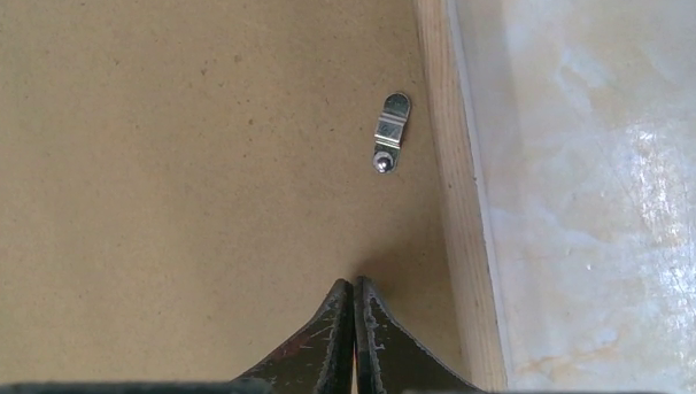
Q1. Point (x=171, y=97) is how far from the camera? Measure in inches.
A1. 6.9

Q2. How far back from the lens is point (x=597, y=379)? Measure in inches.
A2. 6.0

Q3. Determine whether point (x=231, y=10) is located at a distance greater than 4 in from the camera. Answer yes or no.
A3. yes

